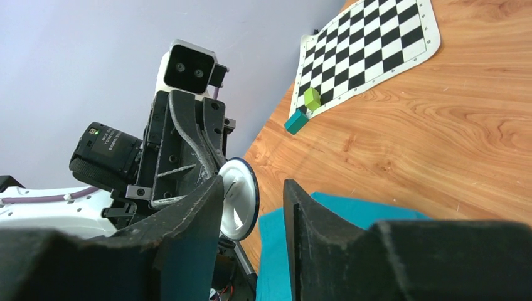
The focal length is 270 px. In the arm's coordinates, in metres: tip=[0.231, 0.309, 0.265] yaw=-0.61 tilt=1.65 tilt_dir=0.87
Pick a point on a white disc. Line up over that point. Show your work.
White disc: at (241, 185)
Where the gripper would land: (252, 181)
Offset right in the picture ~ 0.002 m
Offset up in the picture ~ -0.010 m
Picture right, in the arm's axes = (cos(yaw), sin(yaw)) = (cos(-0.61), sin(-0.61)) = (0.820, -0.573)
Picture up, in the arm's axes = (-sin(yaw), cos(yaw)) = (0.573, 0.820)
Move = offset right * picture right + offset up * picture up = 0.002 * (0.820, -0.573) + (-0.010) * (0.573, 0.820) = (-0.004, -0.009) m
Target = tip + move = (0.231, 0.309) + (-0.004, -0.009) = (0.227, 0.300) m
Distance to move = sqrt((-0.004)**2 + (-0.009)**2) = 0.010 m
Lined up to begin with (within 0.02 m)? 0.010 < 0.02, so yes
